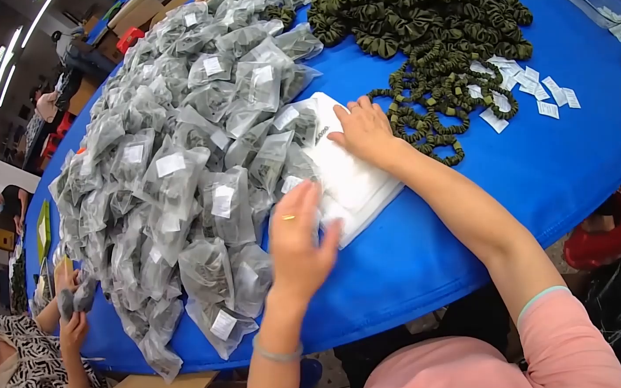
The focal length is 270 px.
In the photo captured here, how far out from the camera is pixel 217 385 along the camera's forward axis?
73.8 centimetres

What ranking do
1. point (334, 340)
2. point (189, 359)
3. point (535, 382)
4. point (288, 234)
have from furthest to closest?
point (189, 359)
point (334, 340)
point (288, 234)
point (535, 382)

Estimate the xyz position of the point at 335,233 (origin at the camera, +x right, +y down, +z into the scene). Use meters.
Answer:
(0.031, 0.048, 0.326)

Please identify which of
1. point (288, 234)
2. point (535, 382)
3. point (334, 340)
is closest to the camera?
point (535, 382)

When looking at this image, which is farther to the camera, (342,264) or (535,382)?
(342,264)

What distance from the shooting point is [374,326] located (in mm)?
368

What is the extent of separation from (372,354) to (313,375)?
28.74 inches

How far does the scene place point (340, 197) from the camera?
0.440 metres

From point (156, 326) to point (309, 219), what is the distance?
1.459 feet

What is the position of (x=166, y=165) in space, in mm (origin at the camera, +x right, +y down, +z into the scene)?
(-232, -46, 389)

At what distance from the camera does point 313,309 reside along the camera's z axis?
1.374 ft

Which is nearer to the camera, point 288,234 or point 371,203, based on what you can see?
point 288,234

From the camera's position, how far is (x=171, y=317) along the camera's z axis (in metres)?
0.469

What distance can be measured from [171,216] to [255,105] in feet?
0.789

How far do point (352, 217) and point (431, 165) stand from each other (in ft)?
0.509

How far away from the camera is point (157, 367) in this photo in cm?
45.0

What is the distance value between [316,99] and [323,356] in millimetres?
1076

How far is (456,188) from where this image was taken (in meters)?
0.288

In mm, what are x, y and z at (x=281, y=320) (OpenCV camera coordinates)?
(-37, 159, 313)

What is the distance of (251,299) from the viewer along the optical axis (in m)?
0.406

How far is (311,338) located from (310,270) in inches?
7.04

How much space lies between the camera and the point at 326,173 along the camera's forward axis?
0.461 m
